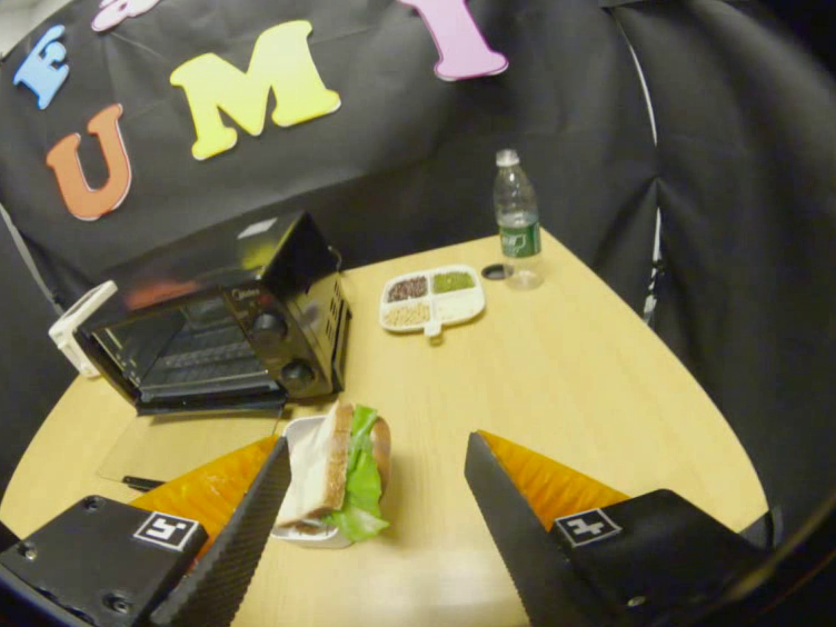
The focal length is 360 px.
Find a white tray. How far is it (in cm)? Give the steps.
Pixel: (458, 306)
Endpoints: (379, 311), (483, 293)
Apparent size = sqrt((483 - 379)^2 + (311 - 293)^2) = 106 px
Physical size ≈ 16.1 cm
Distance = focal length * physical size / apparent size = 360 * 16.1 / 106 = 54.7 cm
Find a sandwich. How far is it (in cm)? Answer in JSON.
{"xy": [339, 453], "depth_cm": 23.3}
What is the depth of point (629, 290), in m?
0.784
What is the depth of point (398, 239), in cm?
76.1
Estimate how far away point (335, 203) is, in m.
0.724
